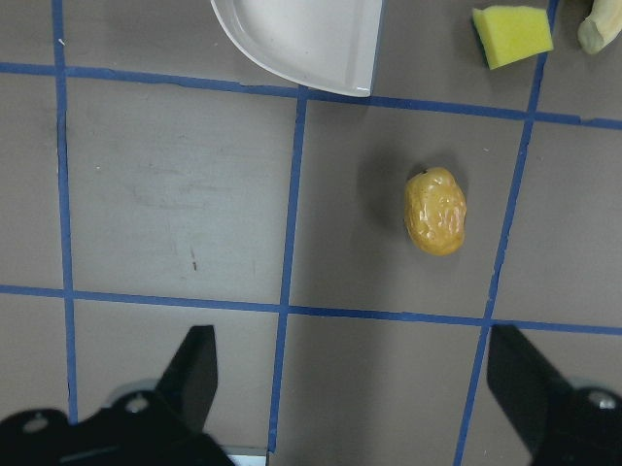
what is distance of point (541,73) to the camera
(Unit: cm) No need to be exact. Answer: 48 cm
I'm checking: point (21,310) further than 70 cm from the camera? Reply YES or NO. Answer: NO
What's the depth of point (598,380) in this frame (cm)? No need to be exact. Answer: 53 cm
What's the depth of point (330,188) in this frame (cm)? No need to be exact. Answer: 49 cm
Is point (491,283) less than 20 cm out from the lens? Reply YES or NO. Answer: NO
